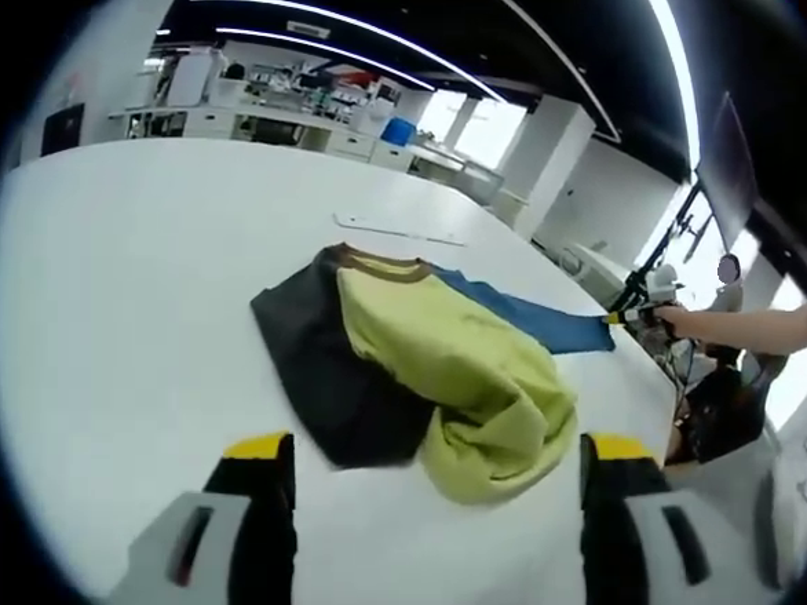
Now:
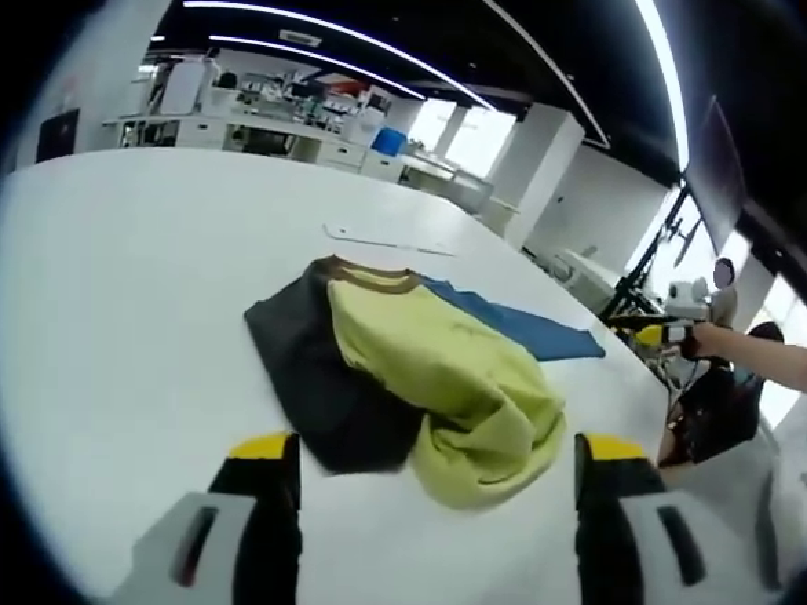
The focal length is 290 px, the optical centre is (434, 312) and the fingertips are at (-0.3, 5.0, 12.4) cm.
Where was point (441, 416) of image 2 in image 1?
[452, 409]
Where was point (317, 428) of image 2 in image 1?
[326, 422]
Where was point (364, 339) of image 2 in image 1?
[374, 329]
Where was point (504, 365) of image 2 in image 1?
[517, 358]
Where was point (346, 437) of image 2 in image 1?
[355, 431]
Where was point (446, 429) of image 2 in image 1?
[458, 422]
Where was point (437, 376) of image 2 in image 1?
[448, 368]
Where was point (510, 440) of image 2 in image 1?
[521, 434]
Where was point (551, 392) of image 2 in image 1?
[563, 385]
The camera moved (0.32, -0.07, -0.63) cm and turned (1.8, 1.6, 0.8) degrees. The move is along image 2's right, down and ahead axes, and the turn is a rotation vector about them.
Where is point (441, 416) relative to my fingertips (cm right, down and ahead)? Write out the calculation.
Match in image 1: (452, 409)
Lens distortion: small
Corrected for the turn = (452, 409) rotated by (-1.8, -1.6, -0.8) degrees = (445, 419)
Disparity in x = 445 - 441 = 4 px, too small to triangulate
Estimated depth ≈ 22.0 cm
Right of the camera ≈ 0.5 cm
Down from the camera ≈ 8.2 cm
From the fingertips = (right, down, depth) - fingertips = (0.5, 8.2, 22.0) - (-0.3, 5.0, 12.4) = (0.8, 3.2, 9.6) cm
If I closed now, would that point be between the fingertips? no
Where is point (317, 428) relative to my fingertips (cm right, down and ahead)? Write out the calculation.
Match in image 1: (326, 422)
Lens distortion: too large to triangulate
Estimated depth ≈ 17.7 cm
Right of the camera ≈ -8.0 cm
Down from the camera ≈ 8.0 cm
From the fingertips = (right, down, depth) - fingertips = (-8.0, 8.0, 17.7) - (-0.3, 5.0, 12.4) = (-7.7, 3.0, 5.3) cm
If I closed now, would that point be between the fingertips? no
